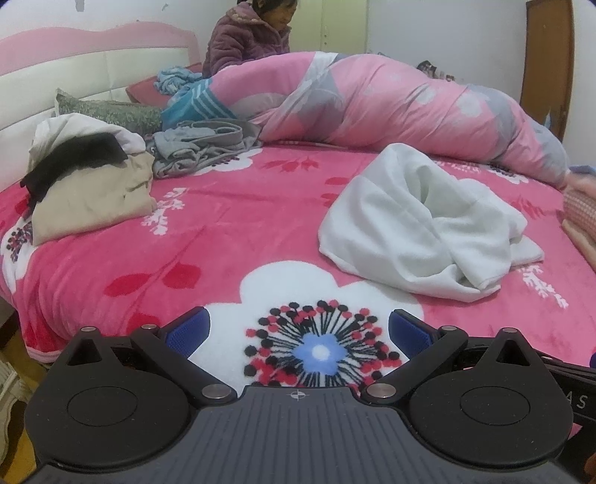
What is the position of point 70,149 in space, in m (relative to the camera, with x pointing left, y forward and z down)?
(0.431, 0.367, -0.180)

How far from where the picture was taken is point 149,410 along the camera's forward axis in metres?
0.048

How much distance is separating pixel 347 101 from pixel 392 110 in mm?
120

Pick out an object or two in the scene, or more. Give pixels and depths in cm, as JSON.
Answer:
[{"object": "bed", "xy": [224, 231], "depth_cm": 37.1}]

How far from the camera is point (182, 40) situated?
45.17 inches

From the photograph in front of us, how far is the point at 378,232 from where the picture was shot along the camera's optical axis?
29.8 centimetres

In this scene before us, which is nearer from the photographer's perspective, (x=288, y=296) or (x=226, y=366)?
(x=226, y=366)

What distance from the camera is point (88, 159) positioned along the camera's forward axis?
40.3cm

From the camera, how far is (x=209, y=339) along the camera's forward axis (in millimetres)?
228

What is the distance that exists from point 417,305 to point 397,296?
0.078ft

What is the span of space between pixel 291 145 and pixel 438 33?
221.6cm

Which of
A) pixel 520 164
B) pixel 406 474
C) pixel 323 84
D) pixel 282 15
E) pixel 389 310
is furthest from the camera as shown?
pixel 282 15

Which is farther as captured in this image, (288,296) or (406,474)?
(288,296)

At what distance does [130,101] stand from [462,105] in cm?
123.7

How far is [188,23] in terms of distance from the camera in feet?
3.782

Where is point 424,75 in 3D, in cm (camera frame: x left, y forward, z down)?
(-40.5, 72.3, -55.6)

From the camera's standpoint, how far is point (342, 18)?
1.578 metres

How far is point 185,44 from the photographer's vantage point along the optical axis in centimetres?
117.3
